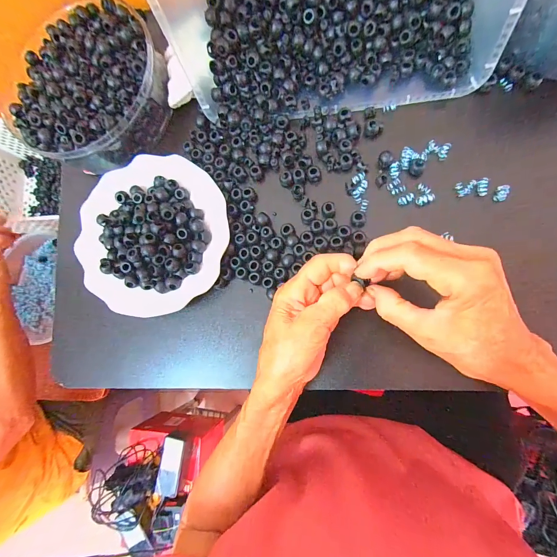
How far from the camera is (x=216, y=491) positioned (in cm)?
28.6

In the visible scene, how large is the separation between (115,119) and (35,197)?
0.491 metres

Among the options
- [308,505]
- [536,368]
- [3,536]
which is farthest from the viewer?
[3,536]

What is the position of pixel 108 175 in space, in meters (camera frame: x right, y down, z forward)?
(-0.200, -0.121, 0.351)

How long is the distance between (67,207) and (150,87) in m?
0.185

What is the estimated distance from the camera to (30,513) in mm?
651

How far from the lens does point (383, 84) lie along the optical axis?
0.325m

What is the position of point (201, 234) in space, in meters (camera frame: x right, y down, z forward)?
(-0.083, -0.048, 0.320)

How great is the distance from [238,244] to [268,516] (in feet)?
0.855

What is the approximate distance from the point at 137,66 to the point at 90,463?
0.955m

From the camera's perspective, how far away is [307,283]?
245 mm

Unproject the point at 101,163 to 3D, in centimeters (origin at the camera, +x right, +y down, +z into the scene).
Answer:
(-21.1, -13.7, 35.6)

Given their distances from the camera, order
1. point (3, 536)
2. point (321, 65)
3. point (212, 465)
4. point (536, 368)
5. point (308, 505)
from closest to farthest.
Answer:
point (536, 368) < point (308, 505) < point (212, 465) < point (321, 65) < point (3, 536)

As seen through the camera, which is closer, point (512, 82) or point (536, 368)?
point (536, 368)

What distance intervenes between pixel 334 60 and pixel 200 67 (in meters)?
0.152

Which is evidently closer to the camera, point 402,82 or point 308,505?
point 308,505

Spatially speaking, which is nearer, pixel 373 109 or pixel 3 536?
pixel 373 109

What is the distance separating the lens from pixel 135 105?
12.80 inches

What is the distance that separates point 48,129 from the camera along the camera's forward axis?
0.325 metres

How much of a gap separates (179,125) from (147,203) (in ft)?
0.448

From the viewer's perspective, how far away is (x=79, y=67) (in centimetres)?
33.5

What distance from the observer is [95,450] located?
32.16 inches

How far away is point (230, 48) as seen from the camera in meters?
0.315
